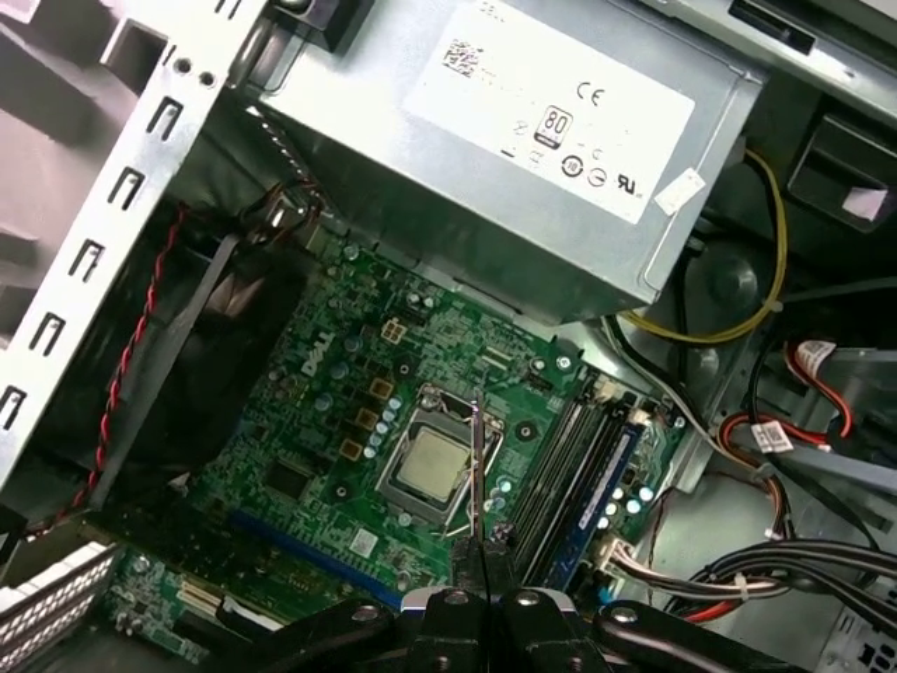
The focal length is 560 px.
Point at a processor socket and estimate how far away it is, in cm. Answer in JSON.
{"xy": [425, 477], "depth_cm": 29.9}
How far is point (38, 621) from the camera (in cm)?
24.0
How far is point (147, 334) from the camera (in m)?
0.160
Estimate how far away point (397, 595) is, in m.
0.297
